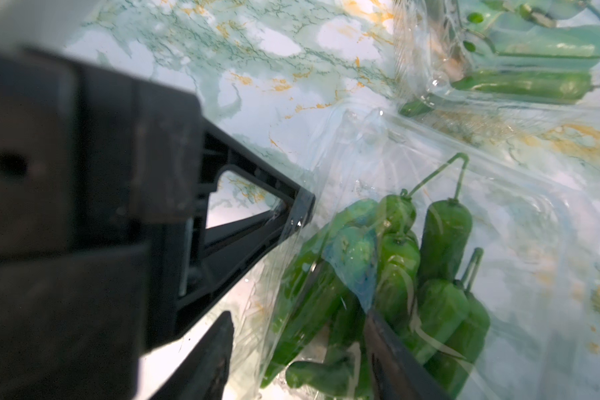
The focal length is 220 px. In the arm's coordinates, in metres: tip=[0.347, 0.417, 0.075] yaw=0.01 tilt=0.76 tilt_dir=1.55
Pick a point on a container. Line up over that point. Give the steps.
Container: pixel (534, 220)
Going straight down, the gripper lands at: (291, 312)
Error right in the picture ≈ 0.187 m
Error up in the picture ≈ 0.055 m
Picture right, in the arm's axes = (cos(yaw), sin(yaw)) = (cos(0.01), sin(0.01)) = (1.000, 0.010)
Picture up, in the arm's axes = (-sin(yaw), cos(yaw)) = (-0.010, 1.000)
Move = error right · picture right + error up · picture up = 0.187 · (1.000, 0.010) + 0.055 · (-0.010, 1.000) = (0.186, 0.057) m
Target = tip + move = (0.347, 0.417) + (0.186, 0.057) = (0.533, 0.474) m
Length of the move = √(0.186² + 0.057²) = 0.195 m
Lined up already (within 0.02 m)? 0.195 ≥ 0.02, so no
